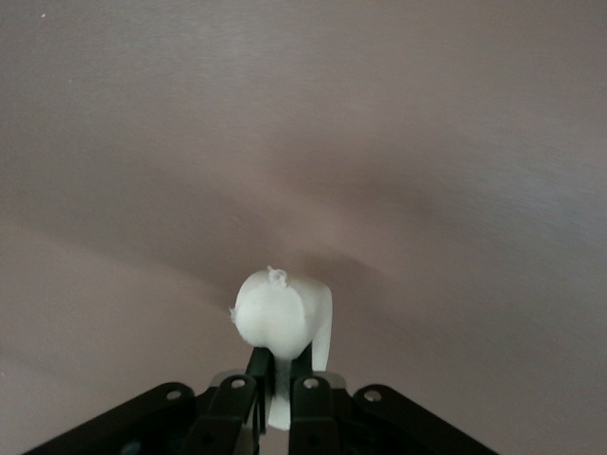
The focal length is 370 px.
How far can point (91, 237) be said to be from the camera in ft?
0.670

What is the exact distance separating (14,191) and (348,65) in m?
0.189

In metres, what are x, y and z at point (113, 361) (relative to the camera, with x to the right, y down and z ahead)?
(-0.122, 0.082, 0.230)

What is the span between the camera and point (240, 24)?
0.537ft

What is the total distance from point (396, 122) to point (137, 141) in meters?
0.128

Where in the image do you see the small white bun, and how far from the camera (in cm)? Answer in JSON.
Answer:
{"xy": [281, 313], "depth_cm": 14.7}

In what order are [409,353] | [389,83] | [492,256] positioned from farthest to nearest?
[409,353]
[492,256]
[389,83]

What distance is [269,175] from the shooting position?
0.184 meters

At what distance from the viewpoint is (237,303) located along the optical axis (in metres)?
0.156

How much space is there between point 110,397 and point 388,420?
215mm

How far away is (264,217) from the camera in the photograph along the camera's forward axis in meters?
0.191

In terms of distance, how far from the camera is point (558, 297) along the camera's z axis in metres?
0.190

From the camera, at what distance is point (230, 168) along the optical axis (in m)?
0.185

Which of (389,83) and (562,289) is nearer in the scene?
(389,83)

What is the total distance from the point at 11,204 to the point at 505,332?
11.07 inches

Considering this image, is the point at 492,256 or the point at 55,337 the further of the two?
the point at 55,337

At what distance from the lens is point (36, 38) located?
0.173 meters

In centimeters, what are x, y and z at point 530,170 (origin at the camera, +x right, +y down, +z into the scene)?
(10.6, -2.9, 17.2)
